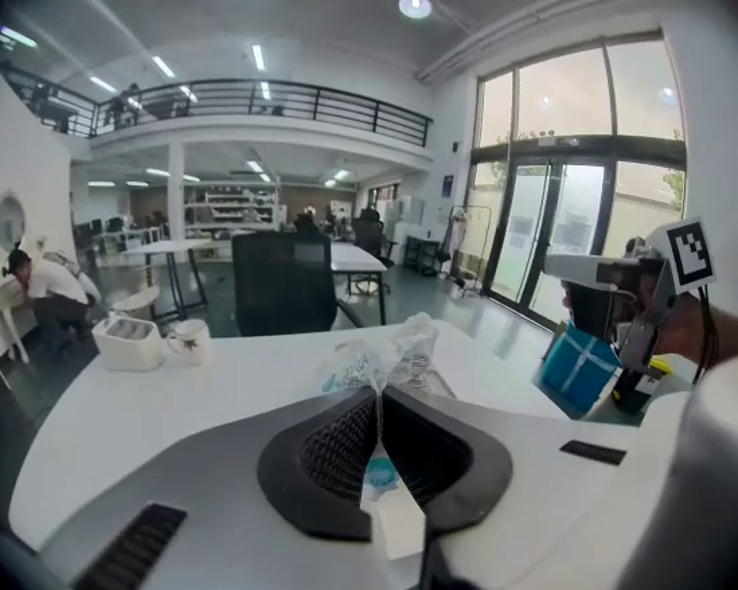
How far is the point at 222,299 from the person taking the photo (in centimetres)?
230.5

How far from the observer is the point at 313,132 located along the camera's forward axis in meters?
3.053

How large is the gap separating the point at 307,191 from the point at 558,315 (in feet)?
19.779

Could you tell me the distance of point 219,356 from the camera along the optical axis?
446 millimetres

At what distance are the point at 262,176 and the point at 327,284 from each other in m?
5.358

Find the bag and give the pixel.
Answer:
[381,358]

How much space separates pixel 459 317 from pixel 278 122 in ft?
14.259

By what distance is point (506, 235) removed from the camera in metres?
2.868

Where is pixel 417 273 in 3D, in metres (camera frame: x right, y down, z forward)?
(1.026, -0.454, 4.196)

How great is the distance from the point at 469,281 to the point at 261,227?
14.996ft

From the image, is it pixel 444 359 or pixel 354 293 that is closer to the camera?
pixel 444 359

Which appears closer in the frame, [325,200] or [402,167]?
[402,167]

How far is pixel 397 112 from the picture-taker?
344.3 centimetres

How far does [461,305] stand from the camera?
2843 millimetres

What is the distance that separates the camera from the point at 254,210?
4051 millimetres

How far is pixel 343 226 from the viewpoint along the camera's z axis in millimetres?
5097

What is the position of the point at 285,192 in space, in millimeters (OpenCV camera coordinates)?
(-2256, -2725, 4857)

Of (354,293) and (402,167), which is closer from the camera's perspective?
(354,293)
